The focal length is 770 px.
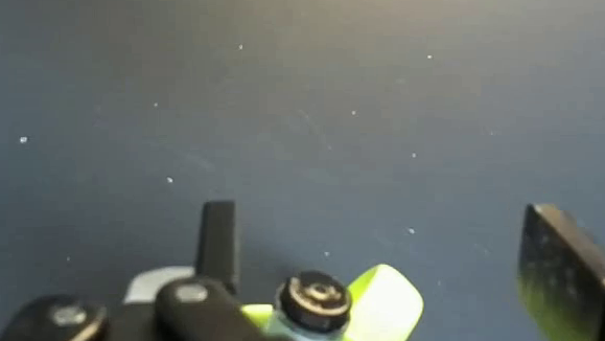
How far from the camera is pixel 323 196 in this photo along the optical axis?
31.6 cm

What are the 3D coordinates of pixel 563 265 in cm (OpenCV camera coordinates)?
(5.0, 1.8, 15.2)

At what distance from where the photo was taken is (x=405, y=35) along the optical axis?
35.5 centimetres

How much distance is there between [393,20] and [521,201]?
0.326 ft

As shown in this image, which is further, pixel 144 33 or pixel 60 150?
pixel 144 33

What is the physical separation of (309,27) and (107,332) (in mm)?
246

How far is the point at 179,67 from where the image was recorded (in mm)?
321

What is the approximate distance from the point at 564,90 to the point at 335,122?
0.377 feet

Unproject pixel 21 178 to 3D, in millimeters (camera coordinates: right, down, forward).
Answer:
(-108, 3, 287)

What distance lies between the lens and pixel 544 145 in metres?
0.352

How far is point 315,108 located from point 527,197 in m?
0.100

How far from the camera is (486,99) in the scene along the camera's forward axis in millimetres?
353

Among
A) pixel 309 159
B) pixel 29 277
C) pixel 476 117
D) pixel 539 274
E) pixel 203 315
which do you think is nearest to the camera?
pixel 203 315

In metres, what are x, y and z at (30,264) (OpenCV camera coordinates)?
(-0.100, 0.034, 0.277)

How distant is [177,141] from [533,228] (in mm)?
175

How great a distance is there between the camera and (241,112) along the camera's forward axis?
0.320m

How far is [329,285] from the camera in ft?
0.603

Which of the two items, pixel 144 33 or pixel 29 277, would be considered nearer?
pixel 29 277

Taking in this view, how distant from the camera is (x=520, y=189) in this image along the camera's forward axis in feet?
1.118

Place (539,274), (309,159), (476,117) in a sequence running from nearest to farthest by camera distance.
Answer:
(539,274) → (309,159) → (476,117)

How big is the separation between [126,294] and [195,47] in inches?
4.33

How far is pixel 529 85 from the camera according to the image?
362 mm

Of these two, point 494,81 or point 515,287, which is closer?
point 515,287
